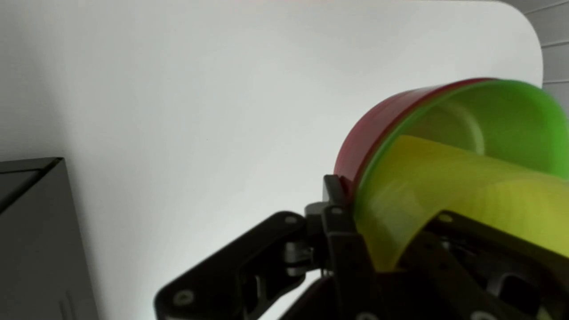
Query: Please verify whether the lens is less than 60cm from the table at (200,111).
Options: Yes | No
Result: Yes
Query: The spot at (174,149) is less than 10cm from camera, true?
Options: Yes | No
Result: No
Query: The spot at (444,51) vs the spot at (131,209), which is nearer the lens?
Options: the spot at (444,51) | the spot at (131,209)
Result: the spot at (131,209)
Query: How much greater is the camera distance to the spot at (65,195) than to the spot at (274,231)?
Options: 19.2cm | 12.7cm | 29.1cm
Result: 12.7cm
